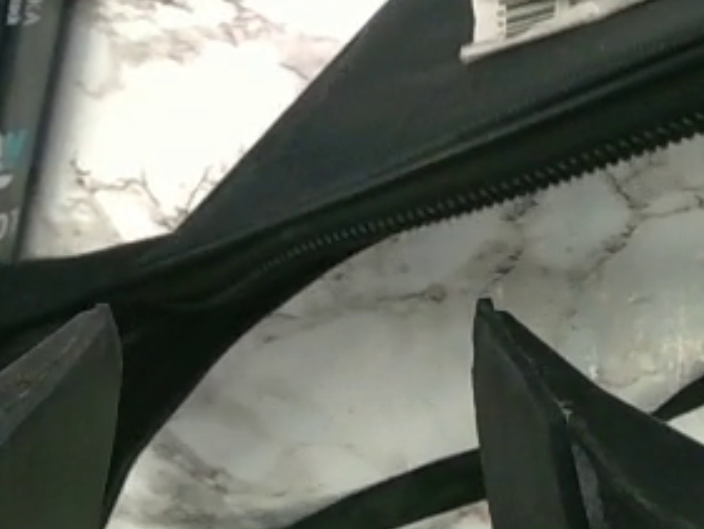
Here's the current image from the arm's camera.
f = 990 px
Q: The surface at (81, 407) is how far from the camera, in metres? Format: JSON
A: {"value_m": 0.127}
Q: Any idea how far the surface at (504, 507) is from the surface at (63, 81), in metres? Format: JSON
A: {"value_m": 0.397}
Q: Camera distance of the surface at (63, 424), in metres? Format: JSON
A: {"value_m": 0.119}
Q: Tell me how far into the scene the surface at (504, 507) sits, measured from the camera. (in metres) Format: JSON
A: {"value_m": 0.125}
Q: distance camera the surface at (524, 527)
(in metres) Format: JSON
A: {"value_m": 0.113}
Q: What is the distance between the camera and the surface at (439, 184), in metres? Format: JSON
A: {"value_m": 0.135}
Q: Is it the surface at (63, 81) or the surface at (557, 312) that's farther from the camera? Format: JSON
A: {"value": "surface at (63, 81)"}
